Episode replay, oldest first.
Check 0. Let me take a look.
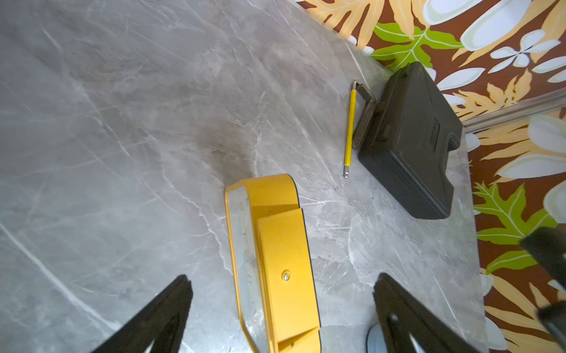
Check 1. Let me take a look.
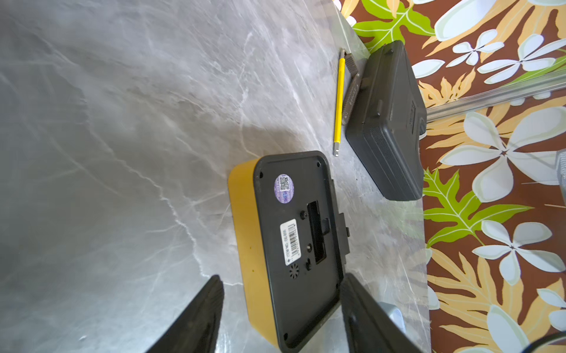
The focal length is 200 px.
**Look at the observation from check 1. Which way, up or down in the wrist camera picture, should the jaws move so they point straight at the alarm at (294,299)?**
down

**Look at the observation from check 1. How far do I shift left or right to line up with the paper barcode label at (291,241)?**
right 0.8 centimetres

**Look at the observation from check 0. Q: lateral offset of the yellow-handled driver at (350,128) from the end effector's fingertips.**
right 12.0 centimetres

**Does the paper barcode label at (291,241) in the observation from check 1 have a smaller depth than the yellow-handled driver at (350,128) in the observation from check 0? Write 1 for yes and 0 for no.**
1

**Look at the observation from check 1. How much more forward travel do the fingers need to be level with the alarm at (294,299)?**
4.0 centimetres

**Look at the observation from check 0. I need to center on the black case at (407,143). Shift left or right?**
right

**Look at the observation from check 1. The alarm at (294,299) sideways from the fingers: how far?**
right 1.0 centimetres

